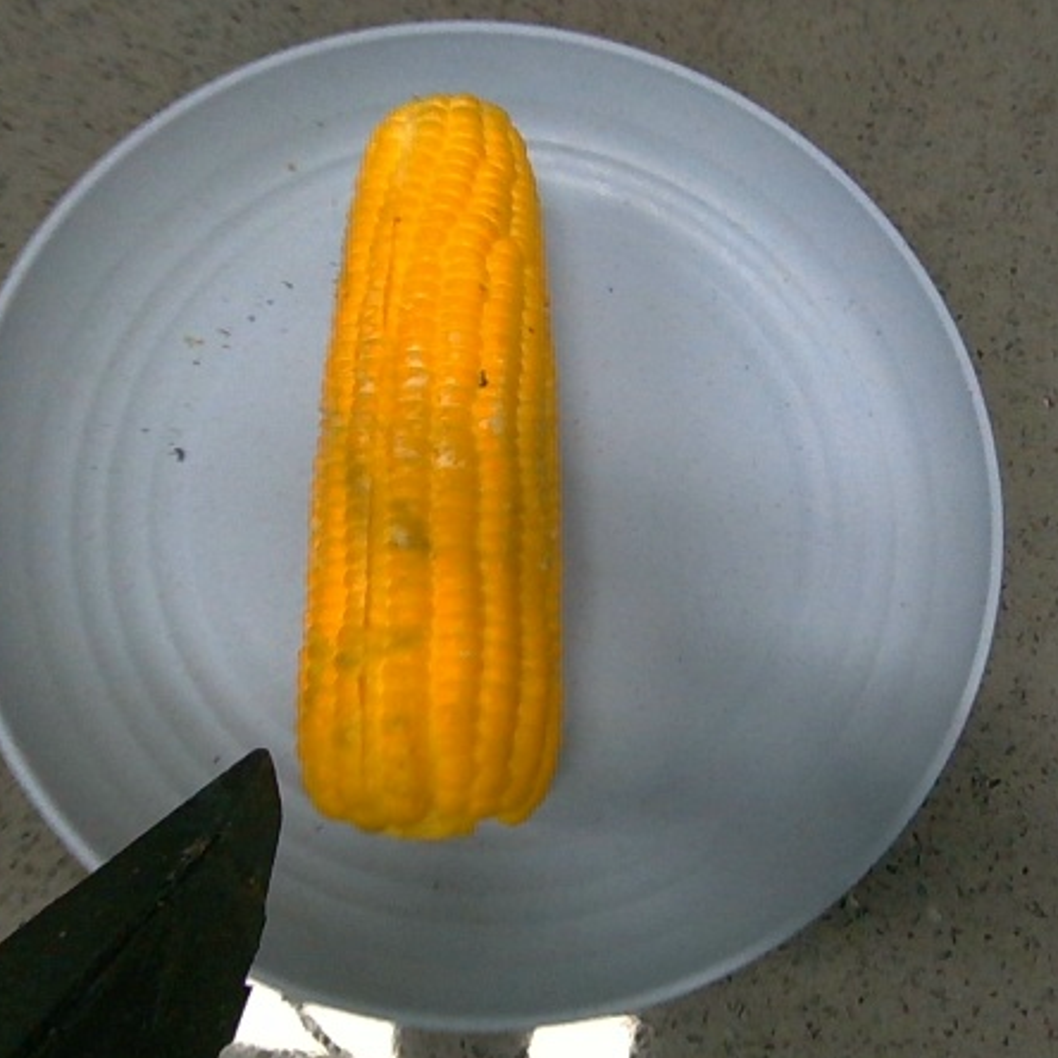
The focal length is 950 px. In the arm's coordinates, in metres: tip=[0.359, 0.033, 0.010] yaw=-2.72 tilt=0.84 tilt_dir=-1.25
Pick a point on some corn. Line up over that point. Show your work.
Corn: at (427, 658)
Where the gripper would land: (550, 820)
Error right in the picture ≈ -0.027 m
Error up in the picture ≈ 0.024 m
Picture right, in the arm's axes = (cos(yaw), sin(yaw)) = (cos(-2.72), sin(-2.72)) = (-0.912, -0.409)
Picture up, in the arm's axes = (-sin(yaw), cos(yaw)) = (0.409, -0.912)
Move = error right × picture right + error up × picture up = -0.027 × (-0.912, -0.409) + 0.024 × (0.409, -0.912) = (0.034, -0.011) m
New position = tip + move = (0.359, 0.033) + (0.034, -0.011) = (0.393, 0.022) m
Length of the move = √(0.034² + (-0.011)²) = 0.036 m
Lined up to begin with (within 0.02 m)? 0.036 ≥ 0.02, so no
